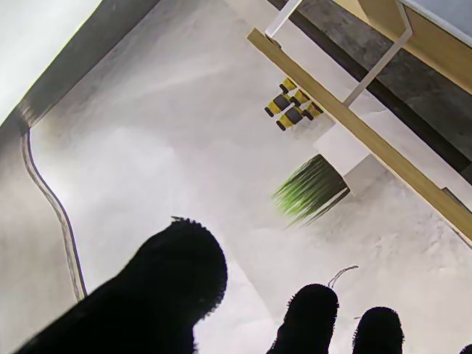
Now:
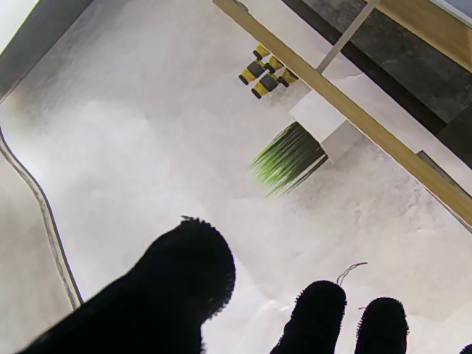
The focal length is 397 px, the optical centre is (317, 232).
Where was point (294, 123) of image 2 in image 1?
[318, 156]
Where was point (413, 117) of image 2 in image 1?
[437, 155]
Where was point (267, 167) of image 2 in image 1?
[289, 198]
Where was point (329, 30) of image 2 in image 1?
[355, 67]
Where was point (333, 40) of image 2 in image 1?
[359, 77]
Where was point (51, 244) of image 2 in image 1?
[69, 266]
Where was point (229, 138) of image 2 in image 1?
[251, 168]
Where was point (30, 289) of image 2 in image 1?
[45, 310]
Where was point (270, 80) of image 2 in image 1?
[295, 113]
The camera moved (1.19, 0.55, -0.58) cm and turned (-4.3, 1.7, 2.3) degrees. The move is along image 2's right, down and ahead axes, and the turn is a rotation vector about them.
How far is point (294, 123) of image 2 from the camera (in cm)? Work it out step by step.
In image 1: (318, 156)
Lens distortion: small
Without the rotation = (318, 156) rotated by (4.3, -1.7, -2.3) degrees = (302, 125)
Disparity in x = 302 - 294 = 8 px, too small to triangulate
Depth by eye: about 66.1 cm
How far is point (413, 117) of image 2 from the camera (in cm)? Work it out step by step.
In image 1: (437, 155)
Lens distortion: small
Without the rotation = (437, 155) rotated by (4.3, -1.7, -2.3) degrees = (422, 120)
Disparity in x = 422 - 413 = 9 px, too small to triangulate
Depth by eye: about 57.1 cm
